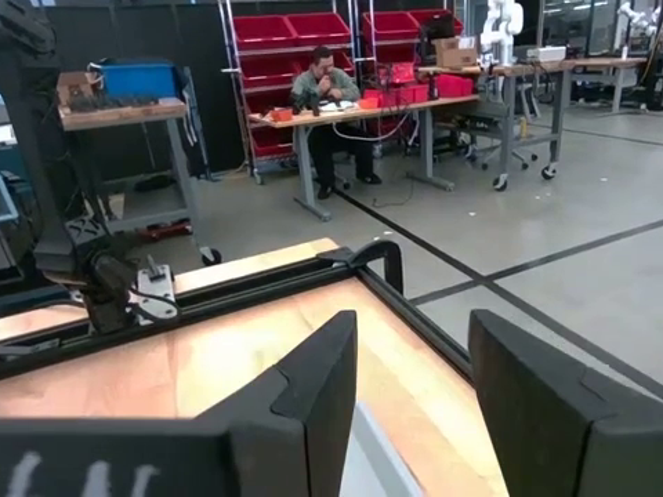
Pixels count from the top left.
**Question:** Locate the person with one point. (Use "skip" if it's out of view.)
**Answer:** (325, 76)

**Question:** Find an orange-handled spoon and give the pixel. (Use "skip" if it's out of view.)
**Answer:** skip

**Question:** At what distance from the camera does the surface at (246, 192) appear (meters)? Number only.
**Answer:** 4.3

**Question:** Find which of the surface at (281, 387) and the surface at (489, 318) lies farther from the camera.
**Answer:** surface at (489, 318)

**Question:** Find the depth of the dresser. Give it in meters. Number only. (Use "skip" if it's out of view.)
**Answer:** skip

